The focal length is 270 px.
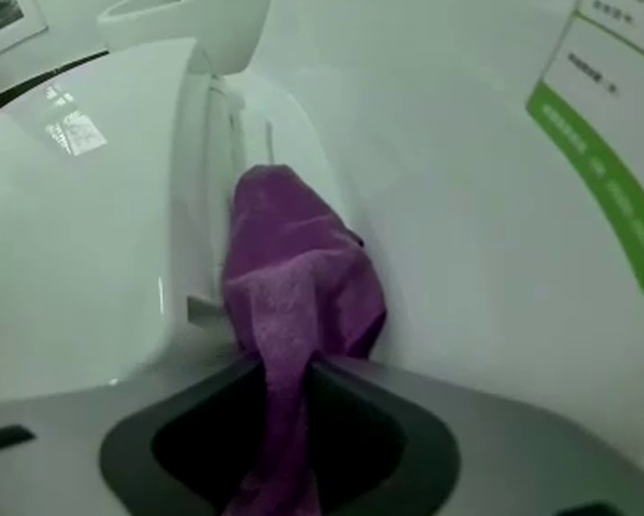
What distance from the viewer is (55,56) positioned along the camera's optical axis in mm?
812

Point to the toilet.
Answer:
(40, 244)

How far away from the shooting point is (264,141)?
216 millimetres

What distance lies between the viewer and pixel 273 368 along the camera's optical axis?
4.02 inches

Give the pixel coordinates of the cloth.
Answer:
(291, 284)

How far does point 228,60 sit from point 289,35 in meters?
0.534

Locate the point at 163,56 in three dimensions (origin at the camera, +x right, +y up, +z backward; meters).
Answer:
(-0.128, 0.164, -0.163)

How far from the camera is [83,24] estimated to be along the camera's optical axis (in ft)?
2.473

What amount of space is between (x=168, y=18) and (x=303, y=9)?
572 mm

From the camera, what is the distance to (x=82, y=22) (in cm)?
74.1

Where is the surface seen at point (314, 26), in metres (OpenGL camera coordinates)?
(0.000, 0.171, -0.160)

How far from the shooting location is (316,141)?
21.2 centimetres

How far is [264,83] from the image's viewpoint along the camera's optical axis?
25.8 cm

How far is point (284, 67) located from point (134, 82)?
146mm

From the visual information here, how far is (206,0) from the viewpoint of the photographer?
421 mm
